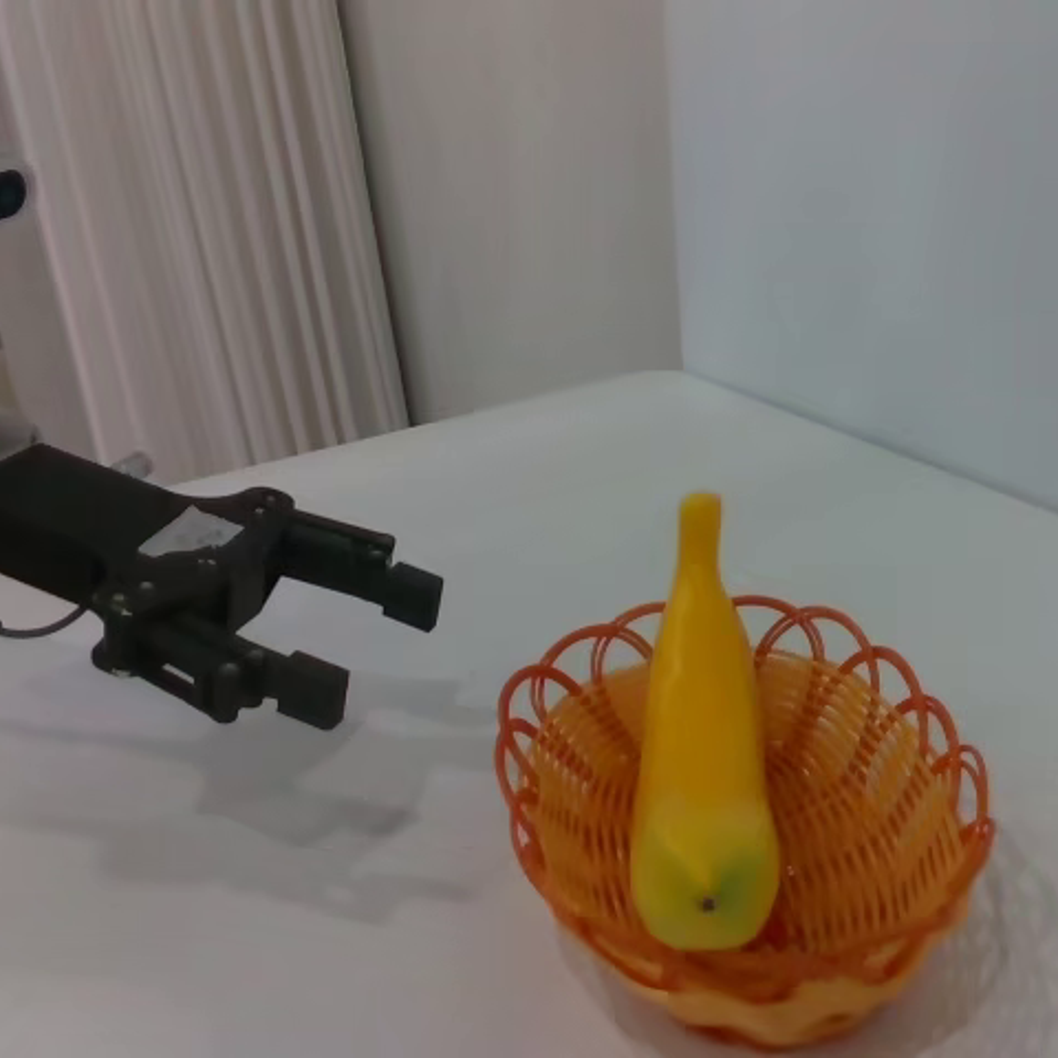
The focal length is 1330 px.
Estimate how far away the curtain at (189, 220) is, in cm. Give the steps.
Real size ≈ 40.2 cm
Opposite edges: (45, 246), (367, 190)
Size in pixels = √((367 − 45)² + (246 − 190)²) = 327 px
Distance from the camera = focal length × real size / size in pixels = 1330 × 40.2 / 327 = 163.5 cm
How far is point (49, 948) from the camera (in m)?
0.388
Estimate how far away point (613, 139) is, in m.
1.146
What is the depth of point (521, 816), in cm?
37.6
